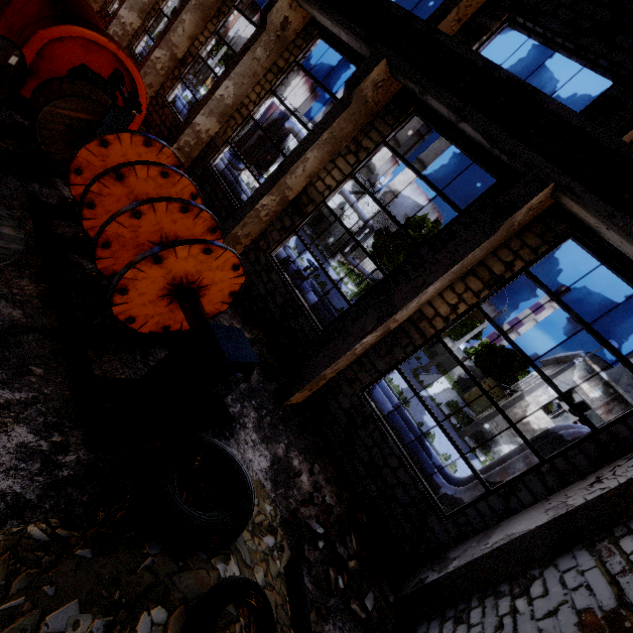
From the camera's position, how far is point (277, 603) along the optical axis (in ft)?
12.9

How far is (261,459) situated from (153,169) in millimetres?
5069

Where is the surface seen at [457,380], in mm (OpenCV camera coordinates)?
(20832, 9414, 47609)

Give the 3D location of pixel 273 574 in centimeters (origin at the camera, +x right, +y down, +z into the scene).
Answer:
(-55, 333, 421)

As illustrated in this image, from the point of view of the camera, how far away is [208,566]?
10.4 feet

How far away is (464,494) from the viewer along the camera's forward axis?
874 centimetres

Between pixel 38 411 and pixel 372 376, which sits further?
pixel 372 376

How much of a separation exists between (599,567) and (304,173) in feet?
29.5

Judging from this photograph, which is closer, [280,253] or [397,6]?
[397,6]

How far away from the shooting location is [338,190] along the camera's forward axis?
8.39 metres

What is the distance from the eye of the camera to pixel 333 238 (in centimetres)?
3555

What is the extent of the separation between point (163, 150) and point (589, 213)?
718cm

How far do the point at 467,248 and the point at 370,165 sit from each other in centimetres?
5702

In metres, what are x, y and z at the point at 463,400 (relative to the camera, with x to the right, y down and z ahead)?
(17.81, 10.16, 39.04)

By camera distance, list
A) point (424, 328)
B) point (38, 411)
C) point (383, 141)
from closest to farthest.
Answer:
1. point (38, 411)
2. point (424, 328)
3. point (383, 141)

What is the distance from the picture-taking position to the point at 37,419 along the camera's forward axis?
344 centimetres

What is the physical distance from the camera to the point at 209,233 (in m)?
5.41

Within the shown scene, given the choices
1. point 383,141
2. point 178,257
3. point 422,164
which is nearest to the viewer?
point 178,257

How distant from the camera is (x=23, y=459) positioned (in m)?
3.12

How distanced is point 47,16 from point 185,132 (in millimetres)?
3938

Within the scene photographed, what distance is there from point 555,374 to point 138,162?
24.2m

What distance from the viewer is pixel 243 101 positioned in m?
10.4

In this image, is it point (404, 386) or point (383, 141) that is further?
point (404, 386)
